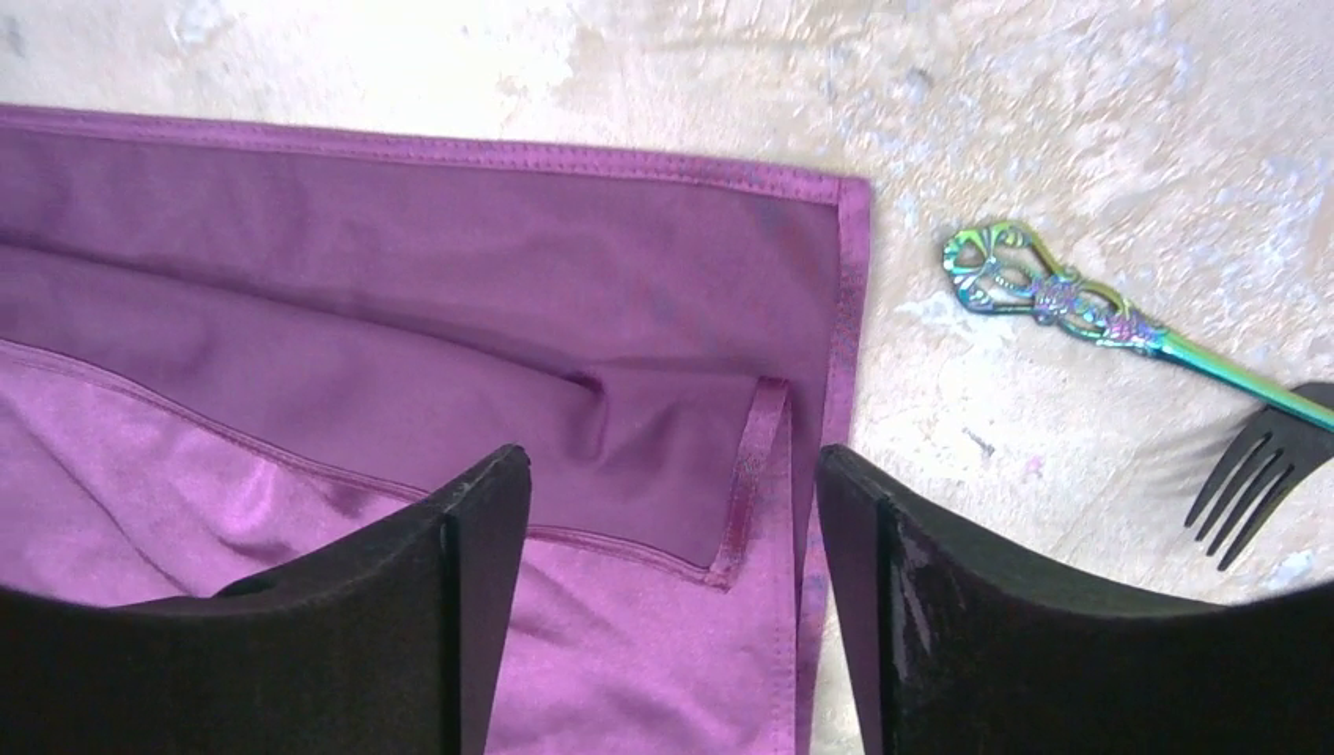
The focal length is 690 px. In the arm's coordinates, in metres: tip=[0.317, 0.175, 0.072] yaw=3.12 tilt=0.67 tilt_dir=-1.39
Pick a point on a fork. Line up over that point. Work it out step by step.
Fork: pixel (1281, 449)
Where the gripper would land: (706, 392)
Offset right in the picture ≈ 0.162 m
Offset up in the picture ≈ -0.012 m
Picture right, in the arm's axes = (cos(yaw), sin(yaw)) = (cos(3.12), sin(3.12)) = (-1.000, 0.022)
Picture up, in the arm's axes = (-sin(yaw), cos(yaw)) = (-0.022, -1.000)
Move = offset right * picture right + offset up * picture up = 0.162 * (-1.000, 0.022) + (-0.012) * (-0.022, -1.000) = (-0.162, 0.016) m
New position = tip + move = (0.317, 0.175) + (-0.162, 0.016) = (0.155, 0.191) m
Distance to move = sqrt((-0.162)^2 + 0.016^2) = 0.163 m
Already lined up (within 0.02 m)? 0.163 >= 0.02, so no
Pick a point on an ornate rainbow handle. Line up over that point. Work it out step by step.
Ornate rainbow handle: pixel (1002, 287)
Where the gripper would land: (706, 392)
Offset right in the picture ≈ 0.082 m
Offset up in the picture ≈ 0.032 m
Picture right, in the arm's axes = (cos(yaw), sin(yaw)) = (cos(3.12), sin(3.12)) = (-1.000, 0.022)
Picture up, in the arm's axes = (-sin(yaw), cos(yaw)) = (-0.022, -1.000)
Move = offset right * picture right + offset up * picture up = 0.082 * (-1.000, 0.022) + 0.032 * (-0.022, -1.000) = (-0.083, -0.030) m
New position = tip + move = (0.317, 0.175) + (-0.083, -0.030) = (0.234, 0.145) m
Distance to move = sqrt((-0.083)^2 + (-0.030)^2) = 0.088 m
Already lined up (within 0.02 m)? 0.088 >= 0.02, so no
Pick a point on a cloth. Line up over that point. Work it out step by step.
Cloth: pixel (298, 294)
Where the gripper would land: (706, 392)
Offset right in the picture ≈ -0.131 m
Offset up in the picture ≈ 0.028 m
Picture right, in the arm's axes = (cos(yaw), sin(yaw)) = (cos(3.12), sin(3.12)) = (-1.000, 0.022)
Picture up, in the arm's axes = (-sin(yaw), cos(yaw)) = (-0.022, -1.000)
Move = offset right * picture right + offset up * picture up = -0.131 * (-1.000, 0.022) + 0.028 * (-0.022, -1.000) = (0.130, -0.031) m
New position = tip + move = (0.317, 0.175) + (0.130, -0.031) = (0.447, 0.144) m
Distance to move = sqrt(0.130^2 + (-0.031)^2) = 0.134 m
Already lined up (within 0.02 m)? 0.134 >= 0.02, so no
